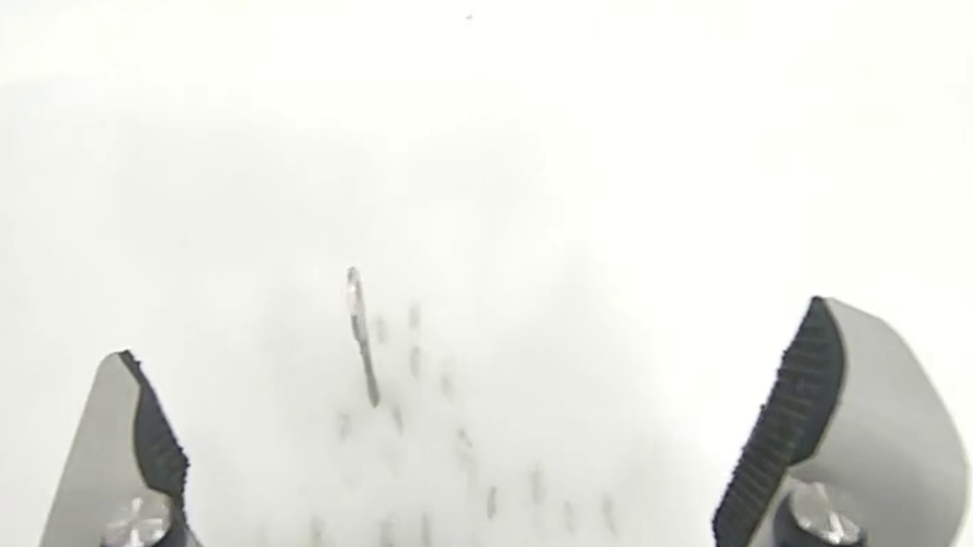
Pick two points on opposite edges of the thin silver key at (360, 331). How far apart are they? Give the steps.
Physical size: about 3.8 cm
Endpoints: (350, 267), (373, 404)
Apparent size = sqrt((373 - 350)^2 + (404 - 267)^2) = 139 px
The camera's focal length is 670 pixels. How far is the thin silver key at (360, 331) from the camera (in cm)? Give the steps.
Depth = focal length * physical size / apparent size = 670 * 3.8 / 139 = 18.3 cm
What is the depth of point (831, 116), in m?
0.210
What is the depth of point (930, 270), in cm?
19.2
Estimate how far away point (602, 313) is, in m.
0.183
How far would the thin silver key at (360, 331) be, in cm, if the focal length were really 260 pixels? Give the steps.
Depth = focal length * physical size / apparent size = 260 * 3.8 / 139 = 7.1 cm
